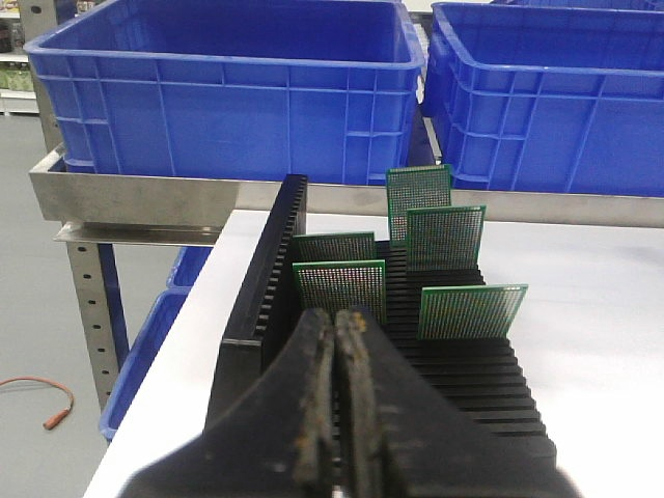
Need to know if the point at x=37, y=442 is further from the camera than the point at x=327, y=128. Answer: yes
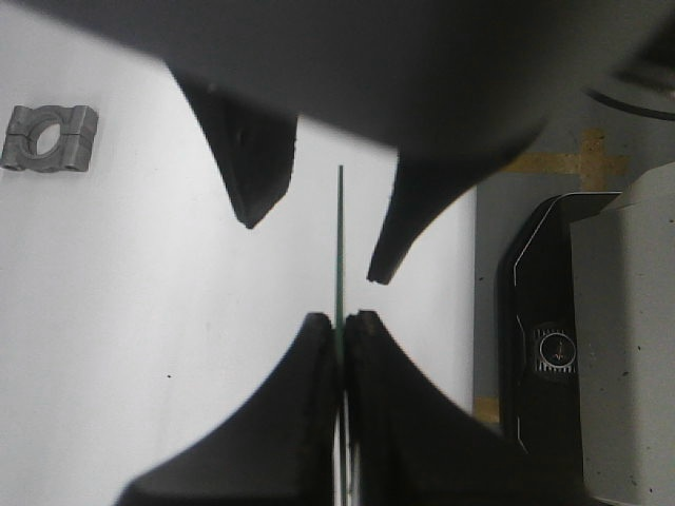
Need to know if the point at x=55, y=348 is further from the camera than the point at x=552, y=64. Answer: yes
